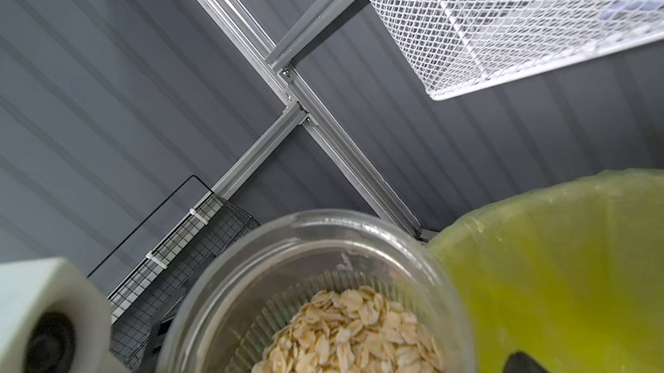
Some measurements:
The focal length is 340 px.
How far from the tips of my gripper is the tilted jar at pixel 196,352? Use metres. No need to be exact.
0.04

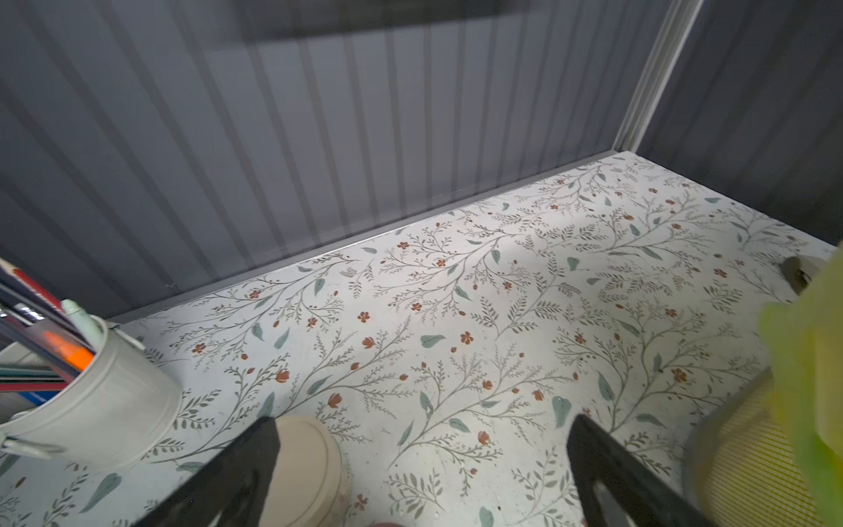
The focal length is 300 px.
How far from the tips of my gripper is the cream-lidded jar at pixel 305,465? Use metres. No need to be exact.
0.18

